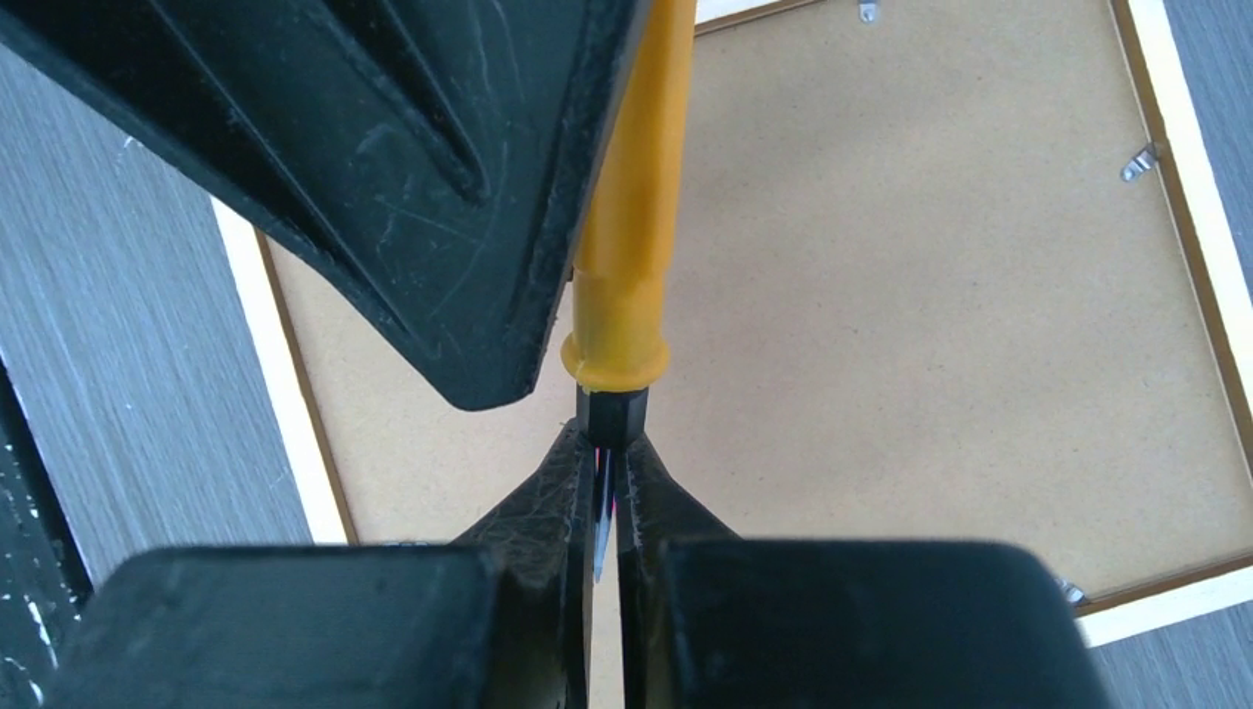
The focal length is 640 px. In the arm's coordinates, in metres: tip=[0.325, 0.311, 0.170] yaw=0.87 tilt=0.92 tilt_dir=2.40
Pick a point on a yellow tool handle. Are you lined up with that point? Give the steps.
Yellow tool handle: at (615, 353)
Where the gripper would land, going straight down: (597, 417)
Gap right in the picture ≈ 0.000 m
Gap up in the picture ≈ 0.017 m
Picture right, in the arm's axes = (cos(yaw), sin(yaw)) = (cos(0.87), sin(0.87)) = (0.645, 0.764)
Picture up, in the arm's axes = (-sin(yaw), cos(yaw)) = (-0.764, 0.645)
Move = gap right * picture right + gap up * picture up = 0.000 * (0.645, 0.764) + 0.017 * (-0.764, 0.645) = (-0.013, 0.011) m
Target = tip + move = (0.325, 0.311) + (-0.013, 0.011) = (0.312, 0.322) m
Distance to move = sqrt((-0.013)^2 + 0.011^2) = 0.017 m
Lined up (within 0.02 m)? 0.017 < 0.02, so yes
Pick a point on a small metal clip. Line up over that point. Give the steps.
Small metal clip: at (1141, 163)
Where the gripper would land, going straight down: (597, 417)
Gap right in the picture ≈ 0.256 m
Gap up in the picture ≈ 0.118 m
Picture right, in the arm's axes = (cos(yaw), sin(yaw)) = (cos(0.87), sin(0.87)) = (0.645, 0.764)
Picture up, in the arm's axes = (-sin(yaw), cos(yaw)) = (-0.764, 0.645)
Move = gap right * picture right + gap up * picture up = 0.256 * (0.645, 0.764) + 0.118 * (-0.764, 0.645) = (0.075, 0.272) m
Target = tip + move = (0.325, 0.311) + (0.075, 0.272) = (0.400, 0.583) m
Distance to move = sqrt(0.075^2 + 0.272^2) = 0.282 m
Lined up to begin with (within 0.02 m)? 0.282 >= 0.02, so no
